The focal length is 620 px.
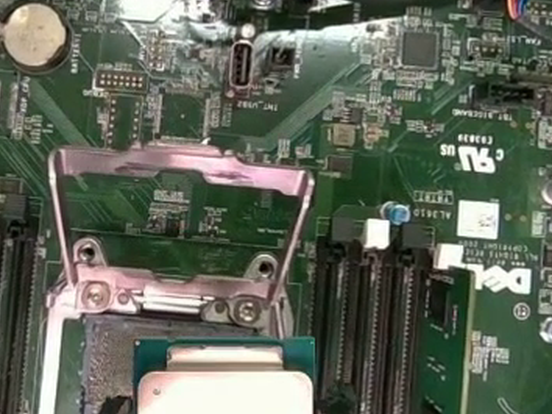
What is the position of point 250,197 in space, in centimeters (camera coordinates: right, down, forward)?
(-0.8, -0.3, 19.7)

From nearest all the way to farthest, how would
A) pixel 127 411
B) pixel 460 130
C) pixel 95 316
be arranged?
pixel 127 411, pixel 95 316, pixel 460 130

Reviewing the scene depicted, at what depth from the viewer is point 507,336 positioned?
209 millimetres

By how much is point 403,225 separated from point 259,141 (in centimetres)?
5.0

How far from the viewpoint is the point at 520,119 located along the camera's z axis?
210 mm

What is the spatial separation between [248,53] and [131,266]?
0.07 m

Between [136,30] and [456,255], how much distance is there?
118 millimetres

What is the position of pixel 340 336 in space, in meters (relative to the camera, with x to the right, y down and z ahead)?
(0.019, 0.040, 0.198)

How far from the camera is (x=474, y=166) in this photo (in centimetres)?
20.8

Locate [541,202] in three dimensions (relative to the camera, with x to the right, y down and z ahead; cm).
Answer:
(8.4, -0.2, 21.1)

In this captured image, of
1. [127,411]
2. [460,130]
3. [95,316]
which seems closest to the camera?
[127,411]

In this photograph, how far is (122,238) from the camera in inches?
7.52

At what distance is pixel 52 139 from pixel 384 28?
0.370 ft

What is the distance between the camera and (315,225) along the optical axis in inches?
7.85

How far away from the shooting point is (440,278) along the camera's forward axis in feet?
0.62

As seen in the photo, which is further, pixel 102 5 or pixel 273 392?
pixel 102 5

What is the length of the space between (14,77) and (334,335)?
0.13 meters

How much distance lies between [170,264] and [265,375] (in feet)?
0.18

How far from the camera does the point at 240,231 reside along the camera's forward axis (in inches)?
7.74

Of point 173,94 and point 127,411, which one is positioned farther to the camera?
point 173,94

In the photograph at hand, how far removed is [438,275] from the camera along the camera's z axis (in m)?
0.19

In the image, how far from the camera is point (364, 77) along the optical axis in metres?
0.20
